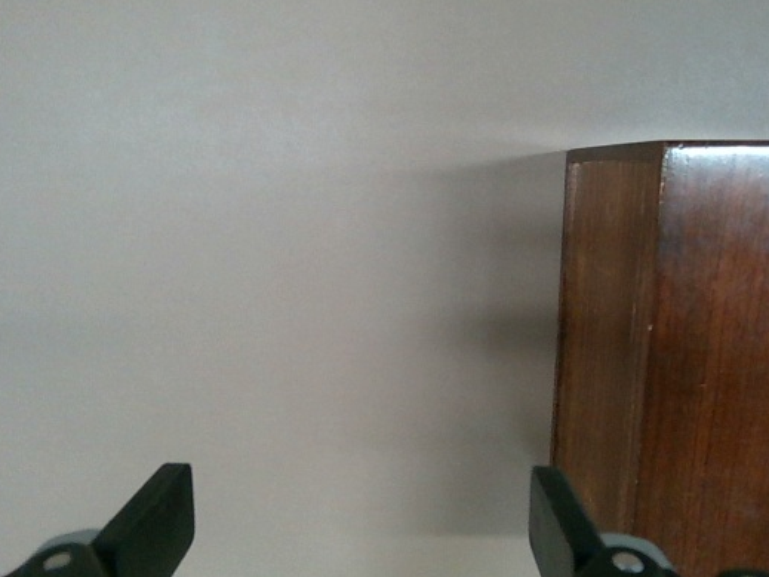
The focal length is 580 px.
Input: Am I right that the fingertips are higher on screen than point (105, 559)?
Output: Yes.
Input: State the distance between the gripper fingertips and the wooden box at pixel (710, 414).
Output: 29.5 cm.
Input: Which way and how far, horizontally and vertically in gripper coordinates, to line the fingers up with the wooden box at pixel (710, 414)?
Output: Right 21.2 cm / down 4.3 cm.
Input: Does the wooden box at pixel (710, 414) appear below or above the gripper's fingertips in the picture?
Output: Above.
